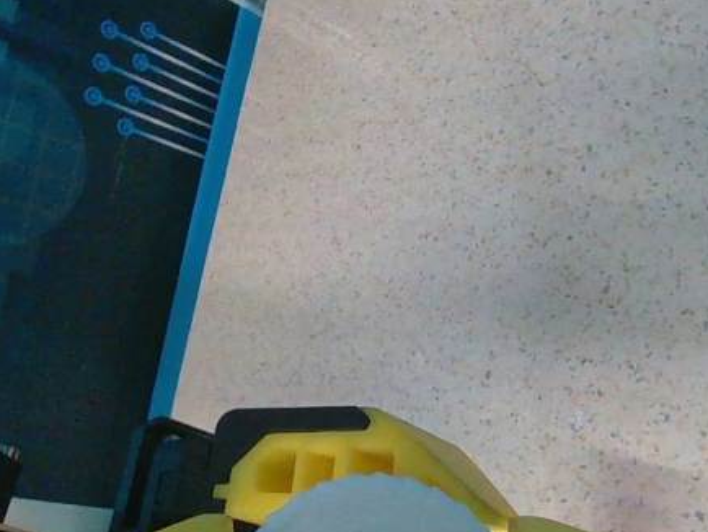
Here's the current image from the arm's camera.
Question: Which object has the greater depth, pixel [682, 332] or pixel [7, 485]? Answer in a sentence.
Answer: Pixel [682, 332] is further.

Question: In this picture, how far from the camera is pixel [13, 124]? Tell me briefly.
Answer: Close to 63.6 centimetres.

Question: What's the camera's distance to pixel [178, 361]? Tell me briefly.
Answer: 69.8 centimetres, roughly.

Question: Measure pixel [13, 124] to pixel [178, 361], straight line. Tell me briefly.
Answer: Best guess: 28.6 centimetres.

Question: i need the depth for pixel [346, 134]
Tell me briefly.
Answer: About 54.7 centimetres from the camera.

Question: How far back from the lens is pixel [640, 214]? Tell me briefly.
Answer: 33.1 centimetres or so.

